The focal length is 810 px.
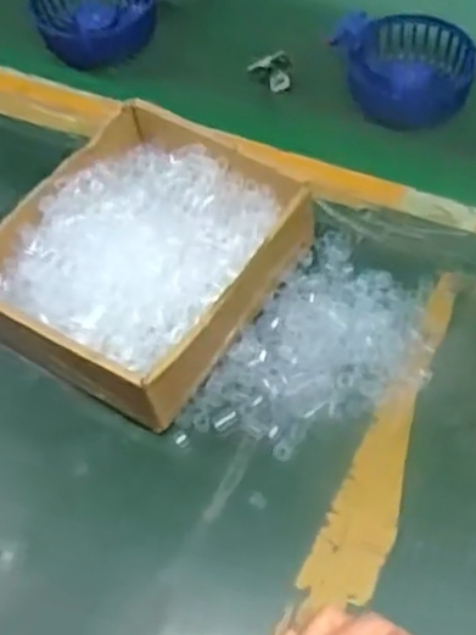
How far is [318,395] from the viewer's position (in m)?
0.447

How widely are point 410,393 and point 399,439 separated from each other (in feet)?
0.095

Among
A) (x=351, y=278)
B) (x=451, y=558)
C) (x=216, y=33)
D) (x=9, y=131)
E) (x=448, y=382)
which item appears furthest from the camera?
(x=216, y=33)

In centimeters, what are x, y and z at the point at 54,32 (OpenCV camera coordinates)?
(-12.7, -19.8, 62.7)

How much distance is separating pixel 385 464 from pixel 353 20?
329 millimetres

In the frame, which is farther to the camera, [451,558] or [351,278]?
[351,278]

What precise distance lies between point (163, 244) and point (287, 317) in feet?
0.263

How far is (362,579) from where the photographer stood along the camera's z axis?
394 millimetres

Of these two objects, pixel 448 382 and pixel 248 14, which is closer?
pixel 448 382

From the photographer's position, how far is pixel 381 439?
0.434 m

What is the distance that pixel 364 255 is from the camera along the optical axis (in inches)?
19.90

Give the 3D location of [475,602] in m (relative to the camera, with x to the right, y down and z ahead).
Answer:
(0.121, 0.144, 0.384)

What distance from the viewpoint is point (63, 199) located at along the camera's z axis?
0.490 metres

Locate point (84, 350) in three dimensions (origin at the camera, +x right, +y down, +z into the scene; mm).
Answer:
(-79, 19, 436)

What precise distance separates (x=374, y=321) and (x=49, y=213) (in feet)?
0.640

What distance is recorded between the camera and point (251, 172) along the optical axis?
500 millimetres

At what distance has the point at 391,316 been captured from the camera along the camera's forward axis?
1.540 ft

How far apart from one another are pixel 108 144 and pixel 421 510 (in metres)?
0.288

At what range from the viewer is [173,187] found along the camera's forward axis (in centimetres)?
50.0

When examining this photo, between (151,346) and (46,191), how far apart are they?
12.2 cm

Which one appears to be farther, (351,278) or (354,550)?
(351,278)

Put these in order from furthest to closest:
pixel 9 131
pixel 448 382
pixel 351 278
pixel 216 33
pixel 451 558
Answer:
pixel 216 33 → pixel 9 131 → pixel 351 278 → pixel 448 382 → pixel 451 558

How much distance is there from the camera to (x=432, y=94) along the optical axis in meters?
0.576
